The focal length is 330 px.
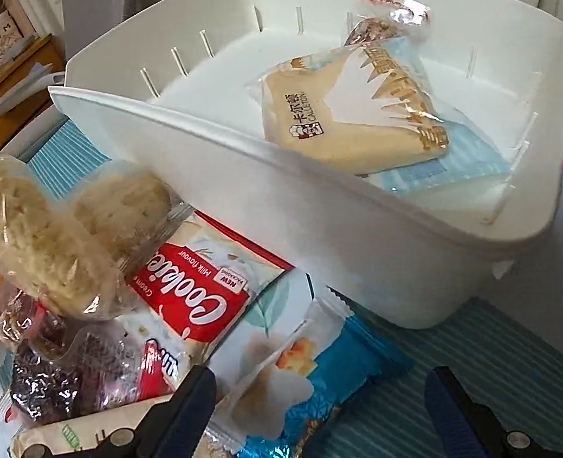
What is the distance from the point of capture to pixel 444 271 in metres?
0.07

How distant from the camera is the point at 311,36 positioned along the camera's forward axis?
1.009ft

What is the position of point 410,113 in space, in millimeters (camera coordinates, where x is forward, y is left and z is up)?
(168, -69, 67)

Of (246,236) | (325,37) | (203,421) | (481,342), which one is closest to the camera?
(203,421)

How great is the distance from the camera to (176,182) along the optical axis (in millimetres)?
168

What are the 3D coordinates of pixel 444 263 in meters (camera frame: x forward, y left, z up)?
(0.071, -0.037, -0.007)

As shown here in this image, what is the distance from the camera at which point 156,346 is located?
0.451ft

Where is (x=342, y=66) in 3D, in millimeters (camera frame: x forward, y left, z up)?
(189, -34, 103)

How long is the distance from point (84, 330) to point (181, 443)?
8.5cm

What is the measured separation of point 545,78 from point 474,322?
0.18m

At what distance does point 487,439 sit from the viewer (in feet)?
0.19

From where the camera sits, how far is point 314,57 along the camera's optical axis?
0.20m

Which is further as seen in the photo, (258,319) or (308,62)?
(308,62)

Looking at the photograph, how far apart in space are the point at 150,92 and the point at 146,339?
0.24 m

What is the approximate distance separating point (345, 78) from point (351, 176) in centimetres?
14.1

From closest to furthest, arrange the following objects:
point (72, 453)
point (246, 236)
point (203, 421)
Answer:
point (72, 453) < point (203, 421) < point (246, 236)

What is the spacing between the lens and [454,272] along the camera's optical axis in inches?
2.84

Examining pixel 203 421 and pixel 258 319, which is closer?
pixel 203 421

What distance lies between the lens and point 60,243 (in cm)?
11.9

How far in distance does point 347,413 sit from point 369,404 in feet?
0.03

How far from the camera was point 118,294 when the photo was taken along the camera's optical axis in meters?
0.14

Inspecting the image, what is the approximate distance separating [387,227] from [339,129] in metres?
0.12

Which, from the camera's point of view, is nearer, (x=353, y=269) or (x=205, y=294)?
(x=353, y=269)
